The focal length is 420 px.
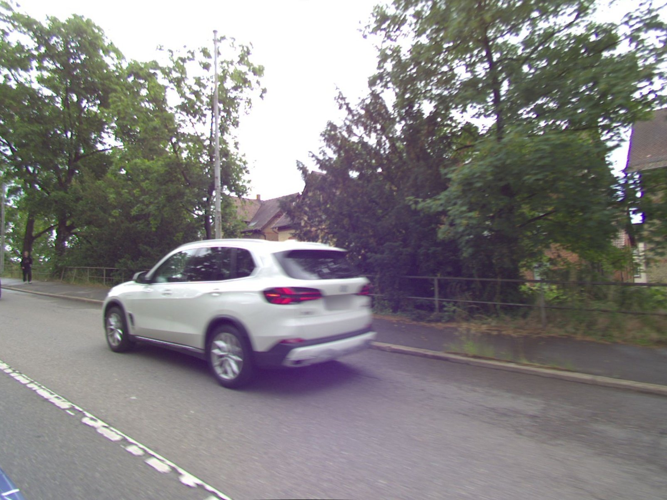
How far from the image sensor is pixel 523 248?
8.07 meters

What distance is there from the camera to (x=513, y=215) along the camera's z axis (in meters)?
8.50

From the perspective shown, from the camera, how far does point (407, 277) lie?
457cm

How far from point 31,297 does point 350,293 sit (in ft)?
66.1

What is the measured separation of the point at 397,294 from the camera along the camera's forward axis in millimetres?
4127

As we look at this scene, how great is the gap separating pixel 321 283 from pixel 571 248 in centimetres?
1129

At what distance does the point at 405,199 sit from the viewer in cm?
945

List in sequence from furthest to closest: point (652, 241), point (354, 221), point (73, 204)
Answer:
point (73, 204)
point (354, 221)
point (652, 241)

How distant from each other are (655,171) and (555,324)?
11.1ft

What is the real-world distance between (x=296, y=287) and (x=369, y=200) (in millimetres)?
6369

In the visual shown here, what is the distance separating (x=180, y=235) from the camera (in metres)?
20.4

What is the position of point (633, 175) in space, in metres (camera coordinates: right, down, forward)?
(5.75, -1.40, 8.39)

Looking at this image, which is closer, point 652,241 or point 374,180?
point 652,241

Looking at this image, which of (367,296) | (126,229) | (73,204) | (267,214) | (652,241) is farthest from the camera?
(267,214)

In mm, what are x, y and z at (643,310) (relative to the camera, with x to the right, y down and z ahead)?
(5926, 1119, 8386)

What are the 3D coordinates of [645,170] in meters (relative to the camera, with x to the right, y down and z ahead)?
(5.88, -1.47, 8.26)

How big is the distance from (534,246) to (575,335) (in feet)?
5.53

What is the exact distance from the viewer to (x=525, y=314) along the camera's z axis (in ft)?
28.1

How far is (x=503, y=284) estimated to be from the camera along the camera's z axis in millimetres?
8815

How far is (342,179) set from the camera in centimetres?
996

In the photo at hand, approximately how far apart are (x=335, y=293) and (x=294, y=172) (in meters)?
8.90

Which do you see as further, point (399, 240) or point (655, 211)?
point (399, 240)

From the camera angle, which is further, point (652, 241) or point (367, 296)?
point (652, 241)
